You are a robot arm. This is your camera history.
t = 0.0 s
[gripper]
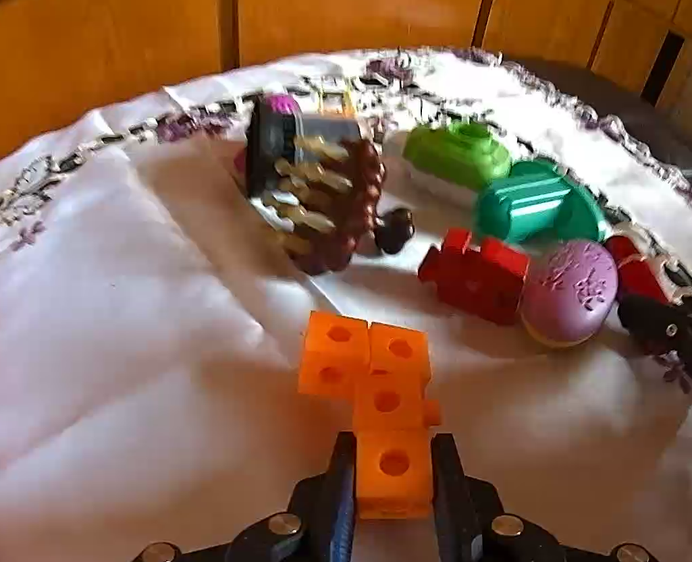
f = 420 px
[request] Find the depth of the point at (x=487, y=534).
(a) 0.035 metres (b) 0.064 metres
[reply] b
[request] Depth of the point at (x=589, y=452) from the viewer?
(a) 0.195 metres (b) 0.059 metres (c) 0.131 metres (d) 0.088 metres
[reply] c
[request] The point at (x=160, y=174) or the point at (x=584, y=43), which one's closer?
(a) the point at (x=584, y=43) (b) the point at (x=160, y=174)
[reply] b
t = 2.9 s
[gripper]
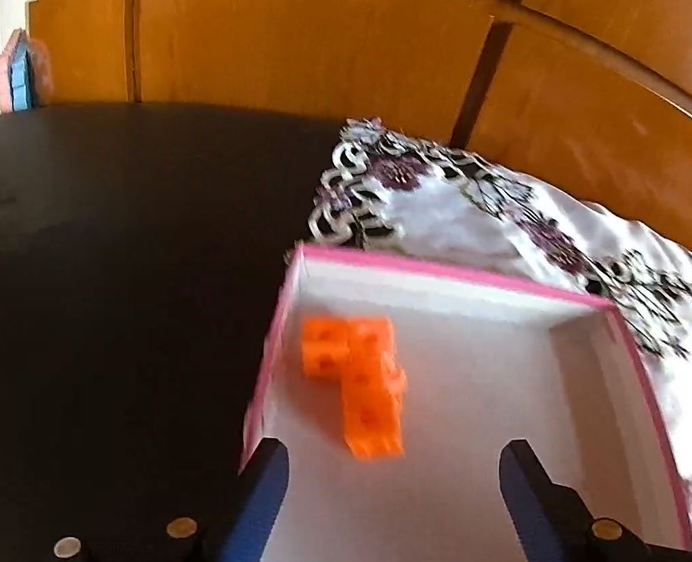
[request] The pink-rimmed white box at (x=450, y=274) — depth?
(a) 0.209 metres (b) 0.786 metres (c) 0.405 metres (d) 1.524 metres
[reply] a
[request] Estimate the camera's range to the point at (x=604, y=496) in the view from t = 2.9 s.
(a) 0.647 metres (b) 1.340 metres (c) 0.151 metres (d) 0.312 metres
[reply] c
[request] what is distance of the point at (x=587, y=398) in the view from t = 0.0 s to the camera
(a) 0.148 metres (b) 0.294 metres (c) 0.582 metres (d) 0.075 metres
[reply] a
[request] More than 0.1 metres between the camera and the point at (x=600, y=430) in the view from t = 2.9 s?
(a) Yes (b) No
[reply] a
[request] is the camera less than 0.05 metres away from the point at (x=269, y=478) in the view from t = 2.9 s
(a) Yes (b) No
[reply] b
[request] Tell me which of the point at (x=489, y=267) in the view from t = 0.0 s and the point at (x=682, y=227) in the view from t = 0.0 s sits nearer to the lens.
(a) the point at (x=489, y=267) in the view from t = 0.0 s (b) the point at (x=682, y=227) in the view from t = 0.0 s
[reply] a
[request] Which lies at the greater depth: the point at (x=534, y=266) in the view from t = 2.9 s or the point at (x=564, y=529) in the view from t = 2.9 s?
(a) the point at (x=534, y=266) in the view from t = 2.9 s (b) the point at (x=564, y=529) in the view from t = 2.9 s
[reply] a
